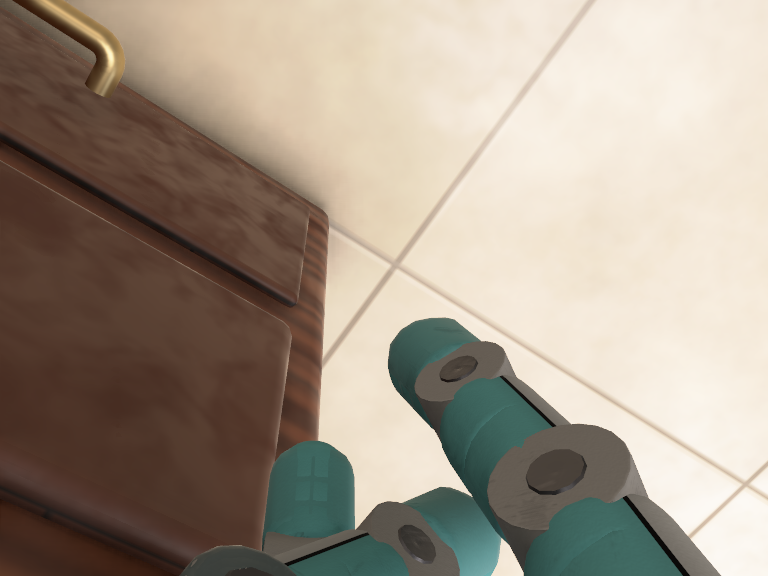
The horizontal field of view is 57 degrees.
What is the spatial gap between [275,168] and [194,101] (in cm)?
8.1

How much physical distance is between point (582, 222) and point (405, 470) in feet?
0.98

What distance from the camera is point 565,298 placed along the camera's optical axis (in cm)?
63.9

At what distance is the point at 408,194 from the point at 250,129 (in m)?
0.14

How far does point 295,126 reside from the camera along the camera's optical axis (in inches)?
22.19

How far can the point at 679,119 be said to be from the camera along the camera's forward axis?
1.898 feet

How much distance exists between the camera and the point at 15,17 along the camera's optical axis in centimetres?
50.6

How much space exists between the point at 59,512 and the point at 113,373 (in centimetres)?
5.5

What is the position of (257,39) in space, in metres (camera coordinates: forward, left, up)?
(0.536, 0.096, 0.189)

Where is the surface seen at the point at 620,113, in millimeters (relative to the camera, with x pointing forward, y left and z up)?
(574, -193, 142)

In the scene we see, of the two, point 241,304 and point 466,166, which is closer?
point 241,304

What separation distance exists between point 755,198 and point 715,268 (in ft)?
0.23

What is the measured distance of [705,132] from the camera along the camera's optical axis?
584 millimetres

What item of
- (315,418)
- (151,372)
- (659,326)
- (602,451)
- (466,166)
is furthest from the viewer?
(659,326)

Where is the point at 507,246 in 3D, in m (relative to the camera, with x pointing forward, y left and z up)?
(0.616, -0.108, 0.036)

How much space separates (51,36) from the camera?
1.729 feet

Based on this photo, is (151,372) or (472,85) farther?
(472,85)

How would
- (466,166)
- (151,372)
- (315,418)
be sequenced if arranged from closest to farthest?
1. (151,372)
2. (315,418)
3. (466,166)

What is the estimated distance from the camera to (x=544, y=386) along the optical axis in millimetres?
676

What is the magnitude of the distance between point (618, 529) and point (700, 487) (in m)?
0.74

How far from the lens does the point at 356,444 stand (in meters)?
0.69

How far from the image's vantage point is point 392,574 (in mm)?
114
